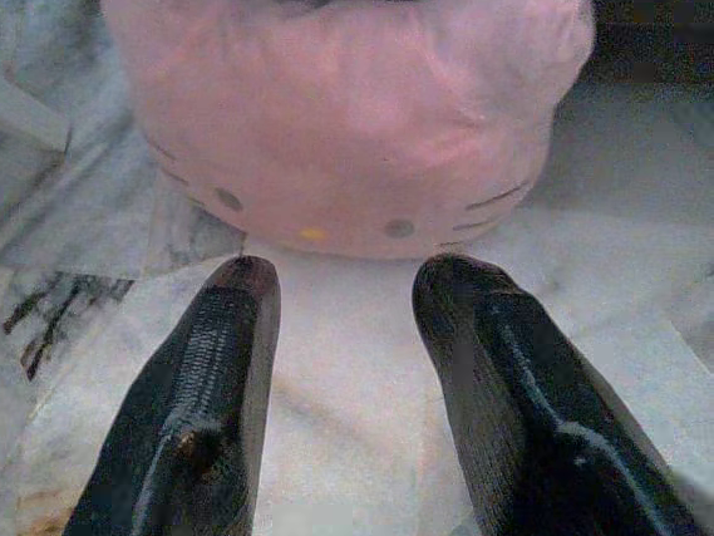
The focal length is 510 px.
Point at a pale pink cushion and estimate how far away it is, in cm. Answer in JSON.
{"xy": [355, 127], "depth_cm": 41.2}
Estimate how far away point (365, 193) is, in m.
0.474
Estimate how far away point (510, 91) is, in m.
0.371
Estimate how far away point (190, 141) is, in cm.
49.5
